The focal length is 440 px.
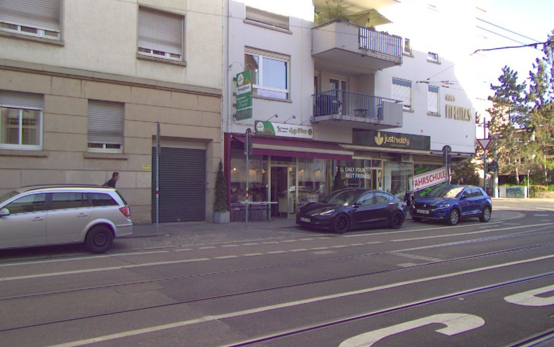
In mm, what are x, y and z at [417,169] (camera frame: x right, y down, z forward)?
(9061, -269, 29670)

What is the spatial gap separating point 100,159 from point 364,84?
13.6 m

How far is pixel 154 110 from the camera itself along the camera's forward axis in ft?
48.7

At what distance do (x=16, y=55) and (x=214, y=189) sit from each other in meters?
7.60

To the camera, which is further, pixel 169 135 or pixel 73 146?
pixel 169 135

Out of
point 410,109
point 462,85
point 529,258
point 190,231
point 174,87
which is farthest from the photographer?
point 462,85

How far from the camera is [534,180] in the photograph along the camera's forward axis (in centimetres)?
6829

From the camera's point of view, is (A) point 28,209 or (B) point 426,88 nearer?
(A) point 28,209

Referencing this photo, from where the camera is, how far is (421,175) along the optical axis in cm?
2681

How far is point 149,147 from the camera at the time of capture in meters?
15.1

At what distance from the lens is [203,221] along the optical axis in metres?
15.1

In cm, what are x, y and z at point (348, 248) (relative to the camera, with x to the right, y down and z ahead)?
(158, 160, 1006)

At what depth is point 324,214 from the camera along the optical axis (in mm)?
14875

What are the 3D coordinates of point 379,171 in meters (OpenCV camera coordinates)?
(5.33, -0.10, 23.86)

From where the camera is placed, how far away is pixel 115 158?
14.0 meters

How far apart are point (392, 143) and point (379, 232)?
31.7 ft

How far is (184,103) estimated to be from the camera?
1560 cm

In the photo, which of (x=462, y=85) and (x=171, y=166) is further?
(x=462, y=85)

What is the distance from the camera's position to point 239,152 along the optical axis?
1802 cm

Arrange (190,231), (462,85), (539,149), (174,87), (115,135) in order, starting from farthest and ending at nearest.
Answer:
1. (539,149)
2. (462,85)
3. (174,87)
4. (115,135)
5. (190,231)

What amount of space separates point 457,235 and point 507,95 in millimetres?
56663

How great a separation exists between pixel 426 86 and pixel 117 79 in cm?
1711

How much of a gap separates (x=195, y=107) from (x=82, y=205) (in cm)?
698
